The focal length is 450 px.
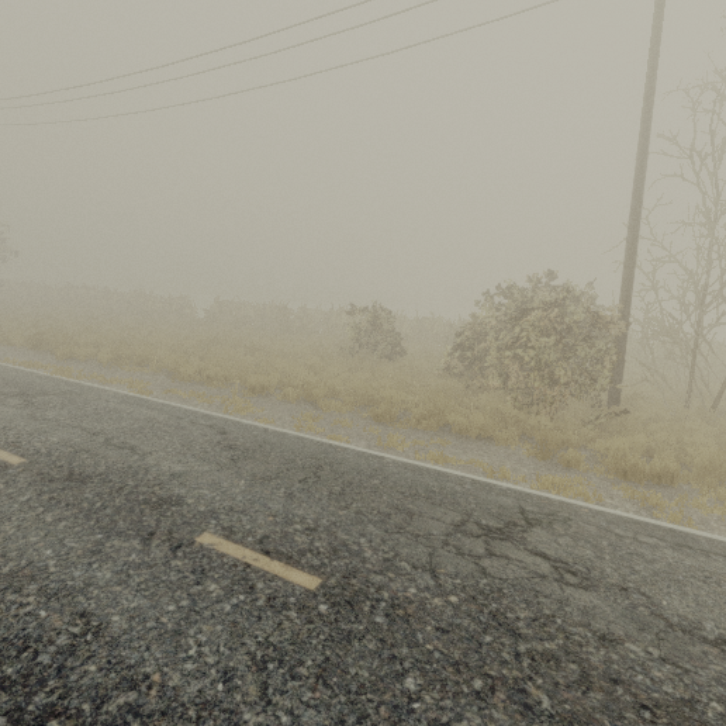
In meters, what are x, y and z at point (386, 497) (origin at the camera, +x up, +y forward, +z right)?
(-1.81, 6.28, 0.31)

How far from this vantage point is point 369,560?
189 inches

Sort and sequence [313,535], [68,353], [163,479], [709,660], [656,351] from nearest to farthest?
[709,660] < [313,535] < [163,479] < [68,353] < [656,351]

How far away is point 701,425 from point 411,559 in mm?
8839

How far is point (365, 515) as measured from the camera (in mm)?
5713

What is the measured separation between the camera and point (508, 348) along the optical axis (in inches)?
450

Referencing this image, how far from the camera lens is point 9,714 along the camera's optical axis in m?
3.03

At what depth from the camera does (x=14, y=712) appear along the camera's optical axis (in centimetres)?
304

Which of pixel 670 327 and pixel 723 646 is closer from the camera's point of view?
pixel 723 646

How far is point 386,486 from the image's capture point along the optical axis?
21.8 feet

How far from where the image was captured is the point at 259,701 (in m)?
3.22

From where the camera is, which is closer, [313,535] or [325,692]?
[325,692]

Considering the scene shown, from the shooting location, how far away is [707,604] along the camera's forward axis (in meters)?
4.56

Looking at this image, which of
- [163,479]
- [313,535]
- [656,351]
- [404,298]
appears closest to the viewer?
[313,535]

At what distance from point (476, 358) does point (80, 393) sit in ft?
34.5

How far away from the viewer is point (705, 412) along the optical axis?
1130 cm

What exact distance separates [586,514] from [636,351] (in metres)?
16.7

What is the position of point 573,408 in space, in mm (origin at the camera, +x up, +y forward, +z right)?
(-1136, 11701, 5346)

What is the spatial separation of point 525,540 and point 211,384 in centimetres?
946

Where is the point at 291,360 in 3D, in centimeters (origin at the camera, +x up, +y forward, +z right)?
(11, 1663, -265)

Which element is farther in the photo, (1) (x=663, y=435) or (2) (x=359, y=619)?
(1) (x=663, y=435)
